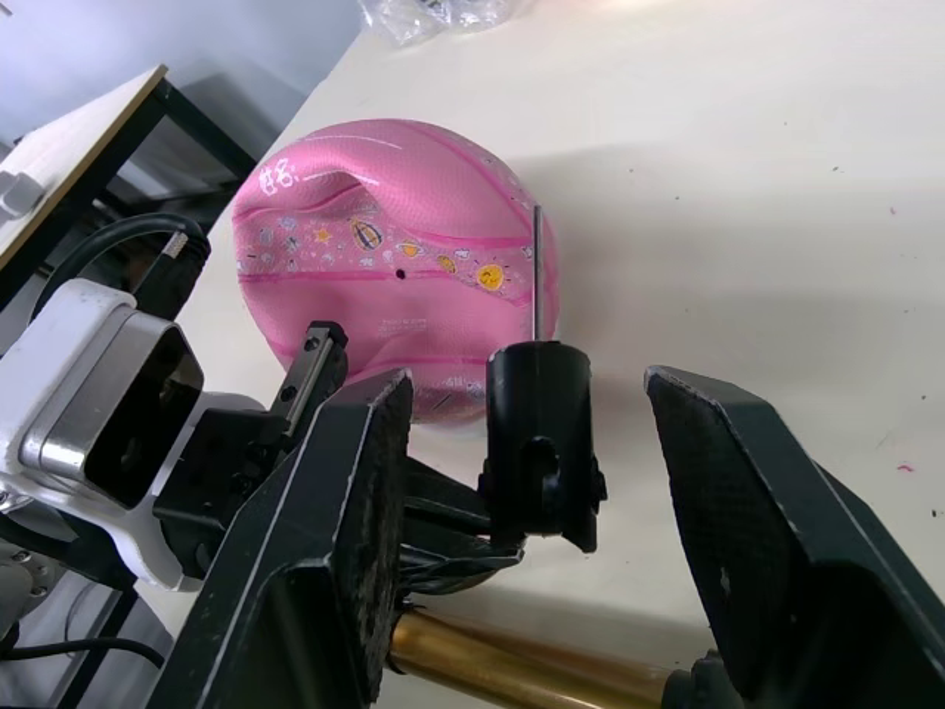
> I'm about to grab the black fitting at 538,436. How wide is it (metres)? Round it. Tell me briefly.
Close to 0.02m.
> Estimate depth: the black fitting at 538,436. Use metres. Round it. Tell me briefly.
0.10m.
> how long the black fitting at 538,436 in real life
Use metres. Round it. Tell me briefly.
Estimated 0.03m.
